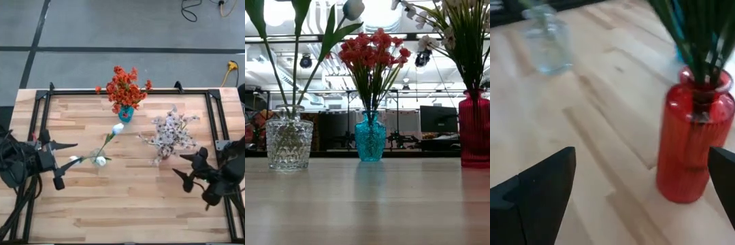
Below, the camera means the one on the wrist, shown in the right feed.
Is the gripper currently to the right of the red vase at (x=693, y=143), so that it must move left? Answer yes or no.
No

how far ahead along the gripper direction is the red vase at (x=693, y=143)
Roughly 2.0in ahead of the tips.

